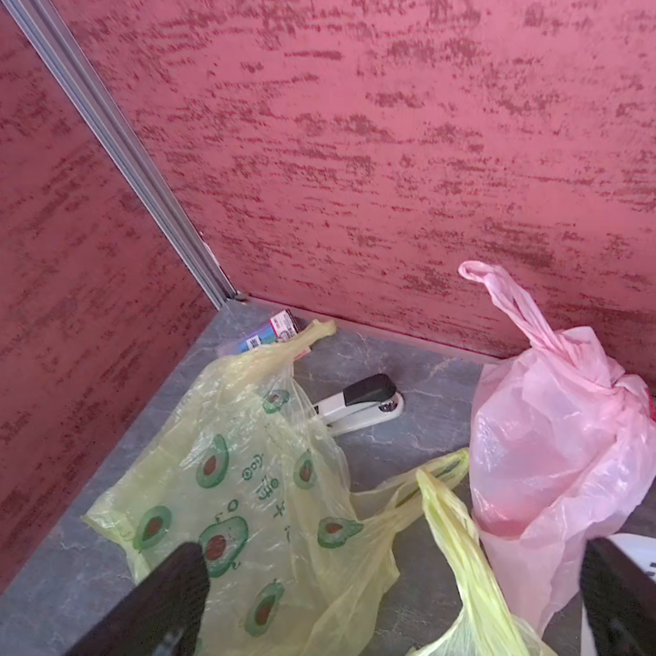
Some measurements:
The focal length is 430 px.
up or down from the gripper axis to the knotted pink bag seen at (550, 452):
down
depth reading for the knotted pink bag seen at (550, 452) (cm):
38.3
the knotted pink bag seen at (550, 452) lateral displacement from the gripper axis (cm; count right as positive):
14.4
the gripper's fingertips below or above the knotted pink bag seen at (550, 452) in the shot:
below
